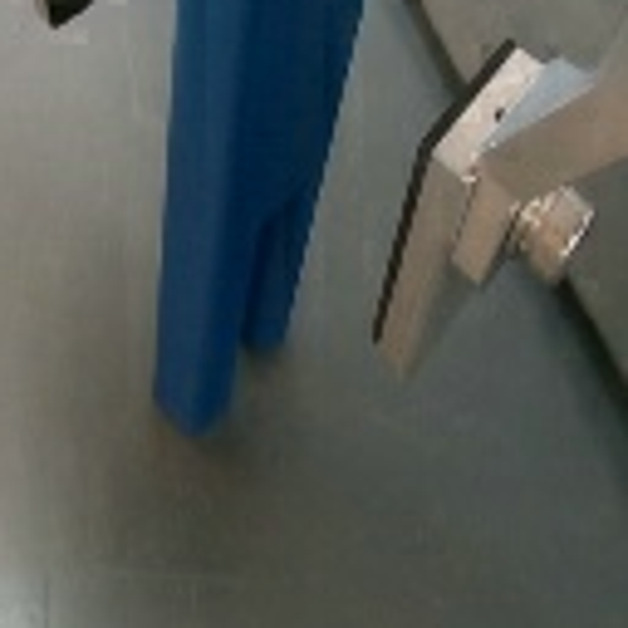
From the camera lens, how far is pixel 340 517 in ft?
0.586

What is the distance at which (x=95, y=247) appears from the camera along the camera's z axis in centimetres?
19.7

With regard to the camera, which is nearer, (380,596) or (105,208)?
(380,596)

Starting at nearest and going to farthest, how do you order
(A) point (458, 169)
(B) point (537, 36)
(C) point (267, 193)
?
(A) point (458, 169), (C) point (267, 193), (B) point (537, 36)

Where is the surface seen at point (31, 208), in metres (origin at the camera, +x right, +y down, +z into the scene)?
(-0.076, -0.021, 0.199)

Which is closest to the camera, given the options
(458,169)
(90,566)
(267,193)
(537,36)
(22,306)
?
(458,169)

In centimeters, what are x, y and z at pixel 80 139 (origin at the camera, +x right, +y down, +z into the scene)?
(-6.7, -3.8, 21.3)

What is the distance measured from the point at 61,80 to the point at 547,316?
148mm

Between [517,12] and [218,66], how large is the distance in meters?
0.150

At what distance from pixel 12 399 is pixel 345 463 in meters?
0.080

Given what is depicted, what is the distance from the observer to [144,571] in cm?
16.3

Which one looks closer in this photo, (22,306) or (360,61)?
(22,306)

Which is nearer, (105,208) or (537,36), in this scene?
(105,208)

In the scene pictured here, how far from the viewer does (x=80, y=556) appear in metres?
0.161

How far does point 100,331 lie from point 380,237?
0.080 m

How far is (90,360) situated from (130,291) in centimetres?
1.8

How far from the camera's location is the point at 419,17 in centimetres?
26.2

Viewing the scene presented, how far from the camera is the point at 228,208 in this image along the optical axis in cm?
13.0

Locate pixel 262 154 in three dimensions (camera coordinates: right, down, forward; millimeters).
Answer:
(-9, -20, 131)

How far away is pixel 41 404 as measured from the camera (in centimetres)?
17.4

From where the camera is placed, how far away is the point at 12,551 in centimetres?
15.8

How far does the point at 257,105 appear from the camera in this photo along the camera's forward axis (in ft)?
0.394

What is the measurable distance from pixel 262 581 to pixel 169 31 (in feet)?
0.451
